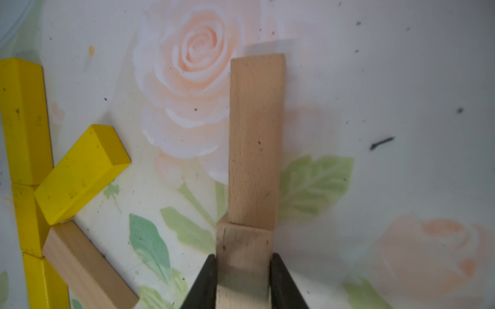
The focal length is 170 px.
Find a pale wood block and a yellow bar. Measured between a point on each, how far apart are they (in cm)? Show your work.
Pale wood block: at (258, 72), depth: about 7.8 cm
Yellow bar: at (47, 288), depth: about 15.8 cm
Difference in the image plane: about 23.6 cm
Depth difference = 15.8 - 7.8 = 8.0 cm
Straight-line distance = sqrt(difference in the image plane^2 + depth difference^2) = sqrt(23.6^2 + 8.0^2) = 24.9 cm
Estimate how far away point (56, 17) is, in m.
0.123
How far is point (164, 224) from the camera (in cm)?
11.8
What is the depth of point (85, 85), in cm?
12.3
